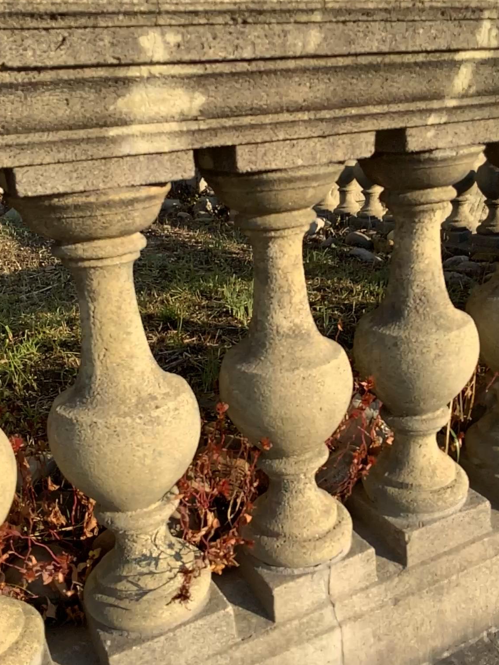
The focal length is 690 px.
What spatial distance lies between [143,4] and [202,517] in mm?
765

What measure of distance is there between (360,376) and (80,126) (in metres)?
0.71

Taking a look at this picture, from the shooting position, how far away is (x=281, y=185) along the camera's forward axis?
0.91m

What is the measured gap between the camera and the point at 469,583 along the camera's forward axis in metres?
1.24

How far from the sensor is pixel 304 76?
0.79 meters

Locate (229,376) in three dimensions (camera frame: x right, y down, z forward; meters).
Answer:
(-0.03, 0.06, 1.01)

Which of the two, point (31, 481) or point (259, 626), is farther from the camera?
point (31, 481)

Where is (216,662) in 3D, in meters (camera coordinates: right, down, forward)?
(-0.05, 0.49, 1.01)

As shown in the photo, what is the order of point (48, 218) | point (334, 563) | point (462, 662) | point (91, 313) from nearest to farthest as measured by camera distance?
point (48, 218), point (91, 313), point (334, 563), point (462, 662)

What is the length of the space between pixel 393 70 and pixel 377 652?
0.91 meters

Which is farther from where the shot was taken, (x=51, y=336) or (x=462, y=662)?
(x=51, y=336)

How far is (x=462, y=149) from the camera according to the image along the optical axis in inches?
40.3

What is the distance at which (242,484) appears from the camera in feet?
3.76

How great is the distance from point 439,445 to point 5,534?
2.63ft

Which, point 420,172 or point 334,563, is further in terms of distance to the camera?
point 334,563

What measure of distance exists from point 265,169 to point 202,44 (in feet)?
0.66

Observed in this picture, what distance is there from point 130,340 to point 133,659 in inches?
17.7

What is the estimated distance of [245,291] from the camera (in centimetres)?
219

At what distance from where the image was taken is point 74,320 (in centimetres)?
96

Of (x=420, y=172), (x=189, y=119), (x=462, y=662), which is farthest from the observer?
(x=462, y=662)

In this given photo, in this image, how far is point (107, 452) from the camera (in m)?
0.88

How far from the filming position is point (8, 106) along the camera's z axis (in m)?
0.67

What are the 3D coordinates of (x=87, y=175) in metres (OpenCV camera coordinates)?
(-0.18, -0.17, 0.77)
